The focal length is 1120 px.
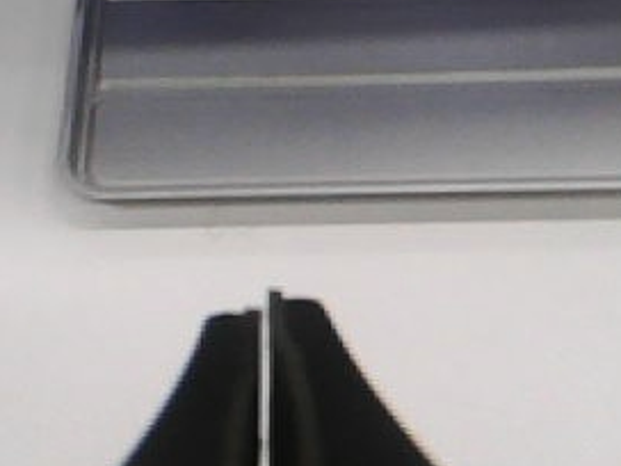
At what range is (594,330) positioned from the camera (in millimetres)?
348

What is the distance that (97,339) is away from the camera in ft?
1.13

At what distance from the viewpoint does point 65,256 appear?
0.36 meters

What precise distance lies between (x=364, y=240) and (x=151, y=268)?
0.223 feet

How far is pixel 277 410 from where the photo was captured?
97 millimetres

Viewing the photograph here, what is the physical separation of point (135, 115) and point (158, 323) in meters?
0.08

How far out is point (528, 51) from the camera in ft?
1.32

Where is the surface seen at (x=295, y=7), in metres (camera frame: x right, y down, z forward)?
(-0.005, -0.083, 0.413)

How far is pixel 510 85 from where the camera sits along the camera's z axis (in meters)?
0.39

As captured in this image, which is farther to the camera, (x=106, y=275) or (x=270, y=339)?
(x=106, y=275)

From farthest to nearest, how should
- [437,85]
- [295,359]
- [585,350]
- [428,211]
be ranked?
1. [437,85]
2. [428,211]
3. [585,350]
4. [295,359]

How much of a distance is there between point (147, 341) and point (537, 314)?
0.387 feet

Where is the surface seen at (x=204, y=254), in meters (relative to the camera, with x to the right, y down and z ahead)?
(-0.034, 0.007, 0.361)

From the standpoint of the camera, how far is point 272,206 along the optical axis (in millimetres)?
370

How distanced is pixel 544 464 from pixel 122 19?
21.2cm

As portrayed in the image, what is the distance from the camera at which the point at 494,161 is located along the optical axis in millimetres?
377

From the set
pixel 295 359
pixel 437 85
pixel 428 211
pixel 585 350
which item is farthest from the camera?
pixel 437 85

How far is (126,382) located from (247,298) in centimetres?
4.5

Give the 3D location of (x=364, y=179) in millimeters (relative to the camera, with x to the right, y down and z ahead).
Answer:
(18, -18, 374)

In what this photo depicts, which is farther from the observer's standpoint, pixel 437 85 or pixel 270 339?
pixel 437 85

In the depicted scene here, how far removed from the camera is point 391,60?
40.0cm

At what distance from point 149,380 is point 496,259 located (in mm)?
113

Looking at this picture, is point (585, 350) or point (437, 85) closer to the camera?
point (585, 350)
